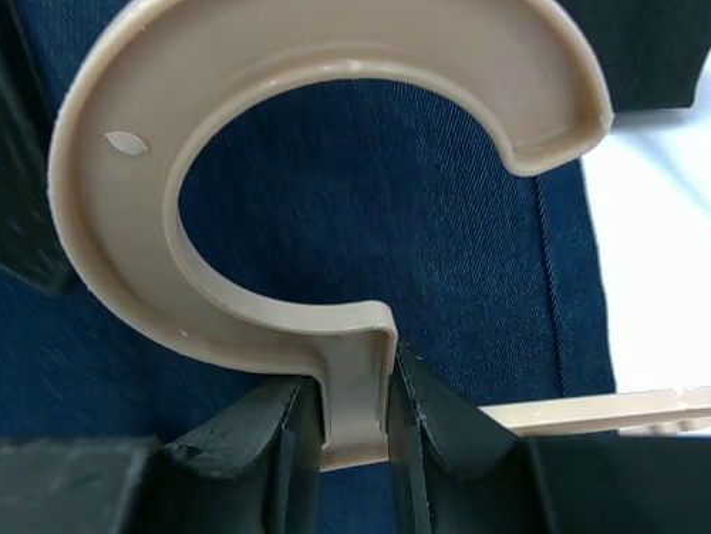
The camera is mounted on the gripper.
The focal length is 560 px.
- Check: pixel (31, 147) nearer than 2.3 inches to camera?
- no
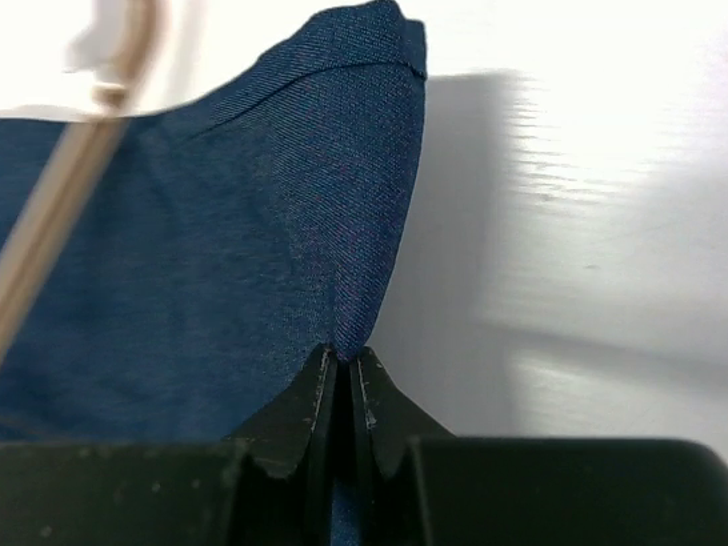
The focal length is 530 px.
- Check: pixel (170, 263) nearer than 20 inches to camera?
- yes
